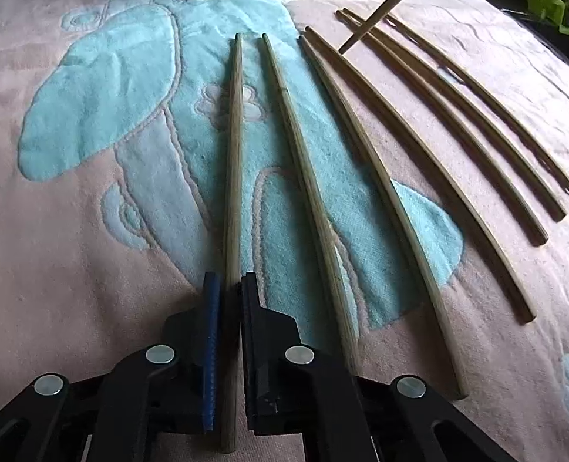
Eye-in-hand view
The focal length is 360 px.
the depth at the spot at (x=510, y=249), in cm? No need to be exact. 16 cm.
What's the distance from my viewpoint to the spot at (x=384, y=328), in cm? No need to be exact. 13 cm.
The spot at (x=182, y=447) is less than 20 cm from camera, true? Yes.
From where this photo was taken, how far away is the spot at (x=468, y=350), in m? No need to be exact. 0.13 m.
